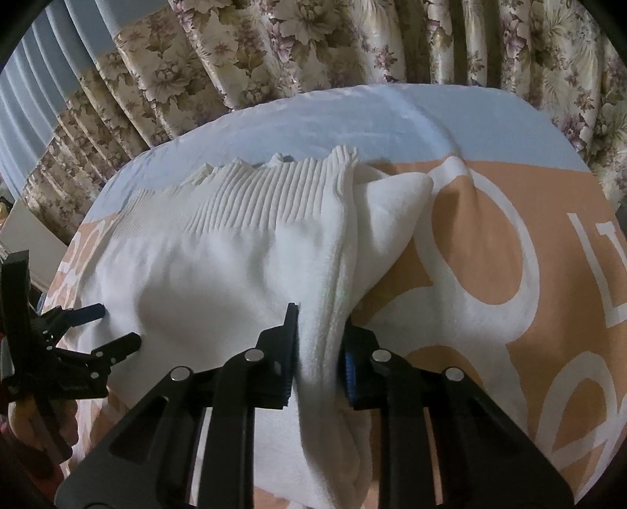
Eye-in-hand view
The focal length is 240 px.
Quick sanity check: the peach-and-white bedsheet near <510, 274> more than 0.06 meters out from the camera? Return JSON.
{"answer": true}

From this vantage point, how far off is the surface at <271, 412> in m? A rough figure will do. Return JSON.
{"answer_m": 0.11}

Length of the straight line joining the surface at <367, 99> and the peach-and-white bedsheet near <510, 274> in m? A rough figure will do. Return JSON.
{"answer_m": 0.30}

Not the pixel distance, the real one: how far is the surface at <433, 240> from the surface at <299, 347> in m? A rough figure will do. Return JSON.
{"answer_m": 0.12}

